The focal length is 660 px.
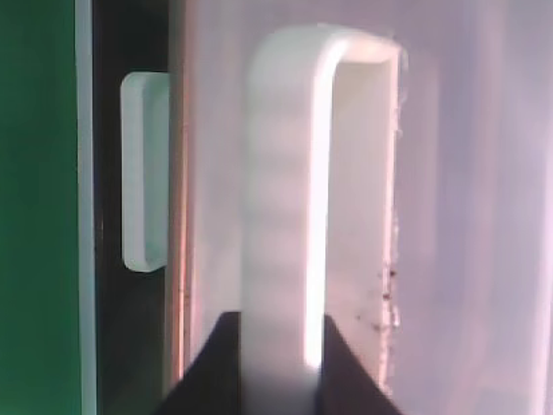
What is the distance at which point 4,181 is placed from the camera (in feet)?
1.149

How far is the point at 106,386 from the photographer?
0.397 metres

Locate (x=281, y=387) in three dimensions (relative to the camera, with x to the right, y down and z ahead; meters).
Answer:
(0.001, 0.025, 0.092)

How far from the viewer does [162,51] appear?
344 millimetres

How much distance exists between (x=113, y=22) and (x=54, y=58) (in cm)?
4.4

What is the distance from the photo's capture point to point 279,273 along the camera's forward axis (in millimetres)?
91

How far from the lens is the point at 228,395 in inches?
3.44

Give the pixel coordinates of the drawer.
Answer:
(382, 129)

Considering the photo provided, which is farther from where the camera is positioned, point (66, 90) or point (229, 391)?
point (66, 90)

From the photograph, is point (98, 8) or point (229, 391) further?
point (98, 8)

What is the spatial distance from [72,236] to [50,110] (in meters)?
0.078

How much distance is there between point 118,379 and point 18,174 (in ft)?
0.429

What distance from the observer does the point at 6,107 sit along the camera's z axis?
347mm

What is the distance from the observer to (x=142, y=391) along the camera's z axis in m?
0.382

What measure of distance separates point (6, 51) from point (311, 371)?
30.9cm

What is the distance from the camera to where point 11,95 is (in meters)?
0.349

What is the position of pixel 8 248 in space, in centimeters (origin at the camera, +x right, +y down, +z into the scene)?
(-14.3, 2.2, 35.6)

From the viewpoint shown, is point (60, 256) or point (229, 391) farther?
point (60, 256)
